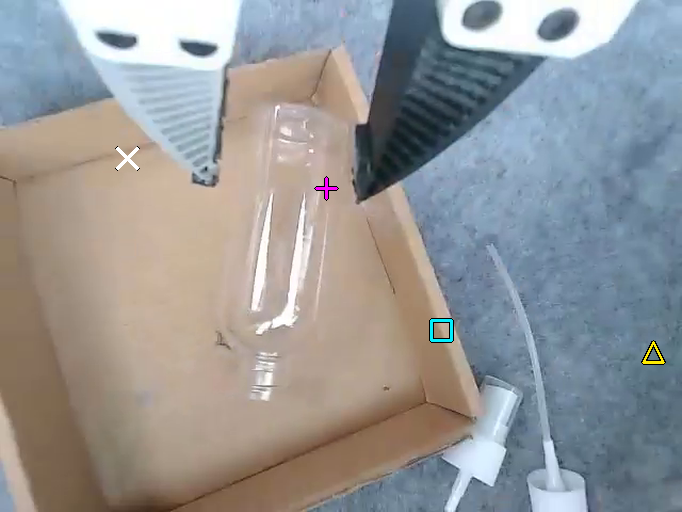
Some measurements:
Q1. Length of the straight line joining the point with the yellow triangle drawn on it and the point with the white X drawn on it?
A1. 25.4 cm

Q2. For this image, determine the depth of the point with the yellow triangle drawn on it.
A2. 22.7 cm

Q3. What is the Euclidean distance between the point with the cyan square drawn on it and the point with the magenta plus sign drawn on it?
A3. 8.3 cm

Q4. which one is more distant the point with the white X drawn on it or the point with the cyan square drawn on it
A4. the point with the white X drawn on it

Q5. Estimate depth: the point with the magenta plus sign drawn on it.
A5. 21.5 cm

